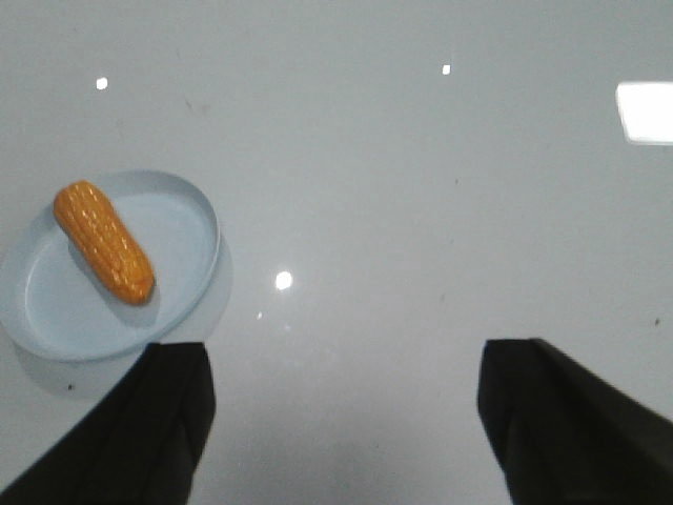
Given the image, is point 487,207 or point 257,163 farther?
point 257,163

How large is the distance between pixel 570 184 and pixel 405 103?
0.182 meters

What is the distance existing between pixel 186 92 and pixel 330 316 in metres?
0.333

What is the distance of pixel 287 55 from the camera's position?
1.996 feet

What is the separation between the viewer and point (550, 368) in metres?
0.096

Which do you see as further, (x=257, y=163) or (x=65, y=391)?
(x=257, y=163)

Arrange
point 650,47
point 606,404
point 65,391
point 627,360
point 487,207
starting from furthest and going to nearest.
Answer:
point 650,47
point 487,207
point 65,391
point 627,360
point 606,404

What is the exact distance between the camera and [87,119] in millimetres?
574

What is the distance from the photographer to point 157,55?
633 mm

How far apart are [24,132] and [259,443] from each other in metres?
0.444

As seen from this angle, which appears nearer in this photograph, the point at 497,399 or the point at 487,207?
the point at 497,399

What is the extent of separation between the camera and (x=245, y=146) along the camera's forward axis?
52.4cm

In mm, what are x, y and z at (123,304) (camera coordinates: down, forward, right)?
(52, 425, -171)

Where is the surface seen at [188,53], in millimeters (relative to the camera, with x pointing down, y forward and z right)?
(-226, 629, -174)

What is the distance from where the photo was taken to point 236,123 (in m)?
0.546

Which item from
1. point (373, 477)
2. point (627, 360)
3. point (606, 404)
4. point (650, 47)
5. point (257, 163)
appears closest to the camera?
point (606, 404)

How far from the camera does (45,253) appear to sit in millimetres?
466

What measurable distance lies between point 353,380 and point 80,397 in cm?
20.1

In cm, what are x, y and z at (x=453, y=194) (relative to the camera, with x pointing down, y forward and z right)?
(-4.1, 46.2, 10.8)

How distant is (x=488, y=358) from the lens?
0.341 feet

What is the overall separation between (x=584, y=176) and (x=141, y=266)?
0.384 metres

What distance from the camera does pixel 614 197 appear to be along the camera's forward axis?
1.455ft

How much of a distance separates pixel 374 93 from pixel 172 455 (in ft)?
1.684
